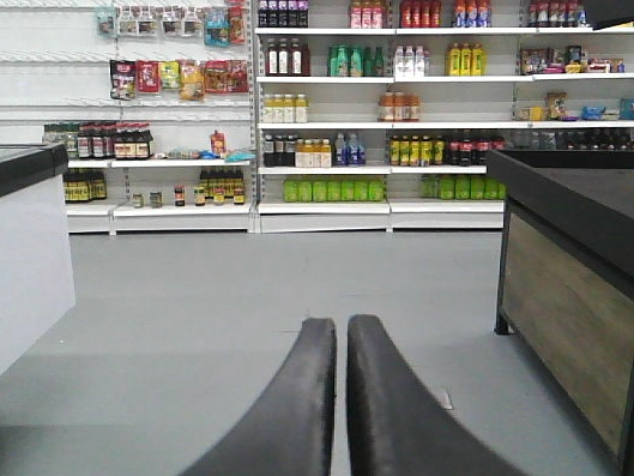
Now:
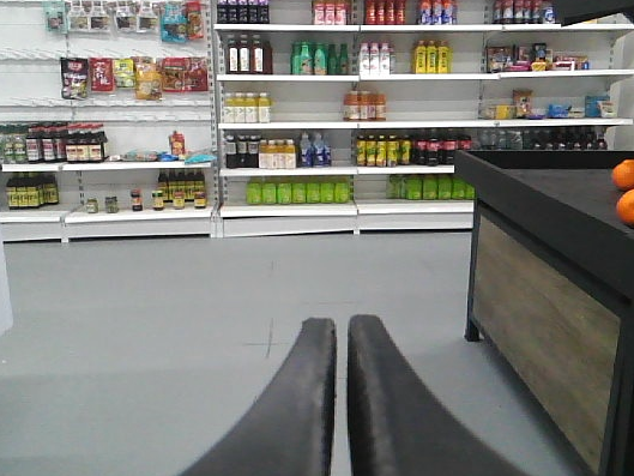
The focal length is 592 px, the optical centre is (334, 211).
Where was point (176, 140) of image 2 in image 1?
[217, 139]
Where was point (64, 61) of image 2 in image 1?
[113, 64]
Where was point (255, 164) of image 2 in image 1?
[292, 163]
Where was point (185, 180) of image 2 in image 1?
[225, 177]
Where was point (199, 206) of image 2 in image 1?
[238, 203]
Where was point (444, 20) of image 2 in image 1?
[478, 24]
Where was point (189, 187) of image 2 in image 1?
[229, 184]
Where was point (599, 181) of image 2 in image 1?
[628, 180]
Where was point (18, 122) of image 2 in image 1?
[70, 121]
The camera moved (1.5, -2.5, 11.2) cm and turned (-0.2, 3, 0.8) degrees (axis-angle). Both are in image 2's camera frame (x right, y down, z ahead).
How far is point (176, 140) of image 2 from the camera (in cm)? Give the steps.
Same point in image 1: (217, 139)
Lens distortion: small
Without the rotation = (217, 139) rotated by (0.2, -3, -0.8) degrees = (183, 138)
Parallax in x = 183 - 176 = 7 px, too small to triangulate
Depth ≈ 392.5 cm
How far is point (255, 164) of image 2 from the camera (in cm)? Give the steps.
Same point in image 1: (292, 163)
Lens distortion: small
Without the rotation = (292, 163) rotated by (0.2, -3, -0.8) degrees = (260, 161)
Parallax in x = 260 - 255 = 5 px, too small to triangulate
Depth ≈ 382.8 cm
